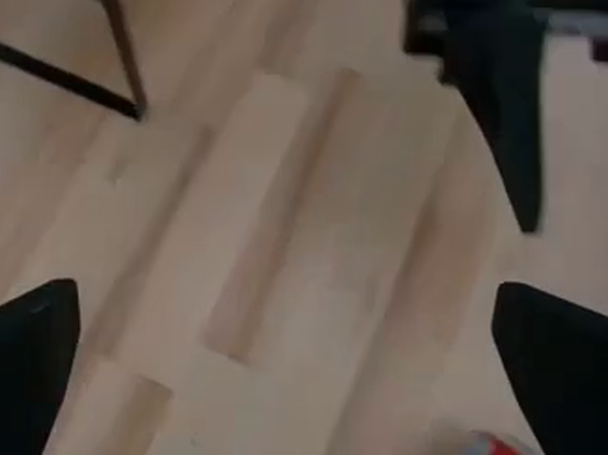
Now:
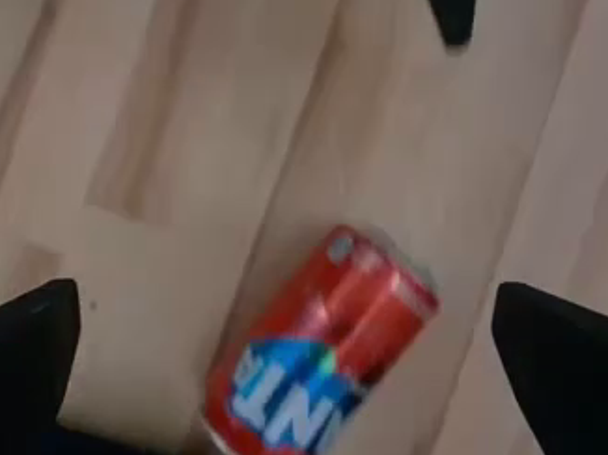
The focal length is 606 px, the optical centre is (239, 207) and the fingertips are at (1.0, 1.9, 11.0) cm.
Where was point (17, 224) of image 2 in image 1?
[136, 358]
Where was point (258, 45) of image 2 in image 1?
[358, 223]
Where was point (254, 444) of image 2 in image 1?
out of view
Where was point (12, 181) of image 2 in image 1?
[136, 319]
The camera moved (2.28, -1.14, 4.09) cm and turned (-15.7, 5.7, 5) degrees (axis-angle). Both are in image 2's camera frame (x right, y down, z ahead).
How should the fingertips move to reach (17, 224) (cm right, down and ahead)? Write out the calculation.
In image 1: (136, 358)
Lens distortion: small
With the camera's turn undone = (136, 358) rotated by (15.7, -5.7, -5) degrees = (83, 201)
Parallax in x = 83 - 17 = 66 px
Pixels from centre = 83 - 239 = -156 px
Depth = (focal length * move right - pixels from centre * move ahead) / parallax = (606 * 2.28 - (-156) * 4.09) / 66 = (1381.68 - (-638.04)) / 66 = 2019.72 / 66 = 30.6 cm
Right of the camera = (x - centre x) * depth / focal length = (17 - 239) * 30.6 / 606 = -11.2 cm
Down from the camera = (y - centre y) * depth / focal length = (224 - 207) * 30.6 / 606 = 0.9 cm
Offset = (right, down, depth) - fingertips = (-11.2, 0.9, 30.6) - (1.0, 1.9, 11.0) = (-12.2, -1.0, 19.6) cm
Between the fingers? no
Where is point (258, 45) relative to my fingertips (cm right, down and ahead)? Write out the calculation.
In image 1: (358, 223)
Lens distortion: small
With the camera's turn undone = (358, 223) rotated by (15.7, -5.7, -5) degrees = (293, 47)
Parallax in x = 293 - 258 = 35 px
Pixels from centre = 293 - 239 = 54 px
Depth = (focal length * move right - pixels from centre * move ahead) / parallax = (606 * 2.28 - 54 * 4.09) / 35 = (1381.68 - 220.86) / 35 = 1160.82 / 35 = 33.2 cm
Right of the camera = (x - centre x) * depth / focal length = (258 - 239) * 33.2 / 606 = 1.0 cm
Down from the camera = (y - centre y) * depth / focal length = (45 - 207) * 33.2 / 606 = -8.9 cm
Offset = (right, down, depth) - fingertips = (1.0, -8.9, 33.2) - (1.0, 1.9, 11.0) = (0.0, -10.8, 22.2) cm
Between the fingers? no
